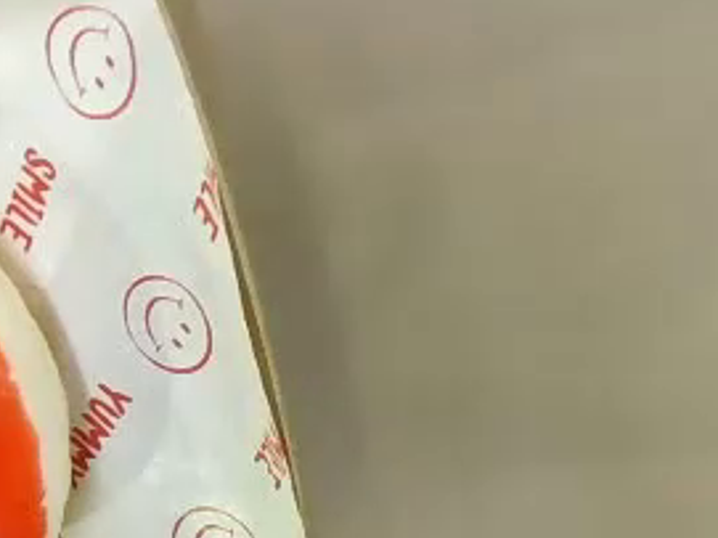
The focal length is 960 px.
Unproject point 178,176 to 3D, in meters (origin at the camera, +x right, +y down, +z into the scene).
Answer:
(-0.026, -0.014, 0.140)

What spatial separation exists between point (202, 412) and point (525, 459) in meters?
0.190

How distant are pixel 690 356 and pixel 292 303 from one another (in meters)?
0.134

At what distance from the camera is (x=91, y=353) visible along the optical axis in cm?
15.3

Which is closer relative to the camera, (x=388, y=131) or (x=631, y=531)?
(x=388, y=131)

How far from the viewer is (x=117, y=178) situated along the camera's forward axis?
14.2 centimetres

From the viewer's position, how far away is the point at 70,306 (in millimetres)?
151

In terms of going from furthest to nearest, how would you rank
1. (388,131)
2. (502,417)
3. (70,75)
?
1. (502,417)
2. (388,131)
3. (70,75)

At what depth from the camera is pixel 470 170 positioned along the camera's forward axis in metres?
0.285

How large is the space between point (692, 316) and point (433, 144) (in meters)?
0.104

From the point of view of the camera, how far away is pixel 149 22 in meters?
0.132

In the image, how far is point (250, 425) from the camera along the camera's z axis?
0.154 metres

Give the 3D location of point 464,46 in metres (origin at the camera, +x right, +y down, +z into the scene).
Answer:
(0.031, -0.064, 0.272)

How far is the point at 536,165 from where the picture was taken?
0.285m

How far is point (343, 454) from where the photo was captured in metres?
0.316

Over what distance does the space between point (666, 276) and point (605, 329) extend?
0.026 metres

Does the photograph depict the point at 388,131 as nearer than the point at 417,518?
Yes

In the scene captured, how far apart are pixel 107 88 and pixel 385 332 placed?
17.6 centimetres

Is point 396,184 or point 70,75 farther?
point 396,184

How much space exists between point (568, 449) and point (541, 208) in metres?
0.086

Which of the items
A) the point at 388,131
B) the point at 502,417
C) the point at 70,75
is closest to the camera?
the point at 70,75

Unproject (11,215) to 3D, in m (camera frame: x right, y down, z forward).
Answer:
(-0.055, -0.009, 0.148)

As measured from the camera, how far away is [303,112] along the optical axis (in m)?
0.276
